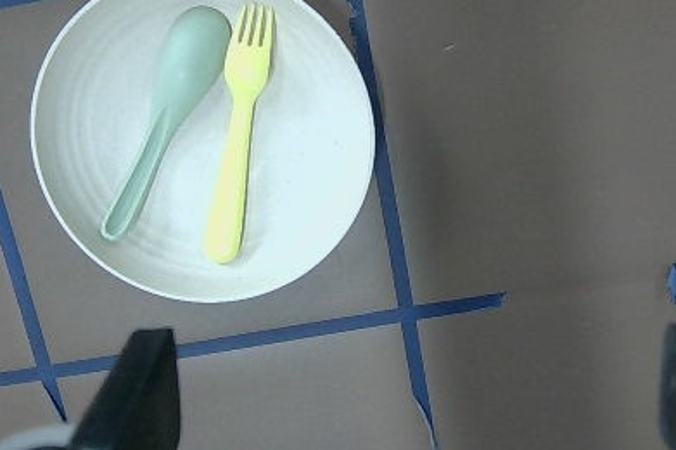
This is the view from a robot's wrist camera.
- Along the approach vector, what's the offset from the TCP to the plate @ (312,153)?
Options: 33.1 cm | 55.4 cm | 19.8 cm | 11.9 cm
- 33.1 cm
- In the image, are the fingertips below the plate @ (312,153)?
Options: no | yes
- yes
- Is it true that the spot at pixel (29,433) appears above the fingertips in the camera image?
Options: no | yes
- no
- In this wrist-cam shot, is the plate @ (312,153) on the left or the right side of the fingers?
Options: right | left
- left
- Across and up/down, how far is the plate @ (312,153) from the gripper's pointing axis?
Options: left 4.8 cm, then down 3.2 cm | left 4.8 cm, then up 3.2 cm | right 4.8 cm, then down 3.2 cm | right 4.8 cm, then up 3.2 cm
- left 4.8 cm, then down 3.2 cm
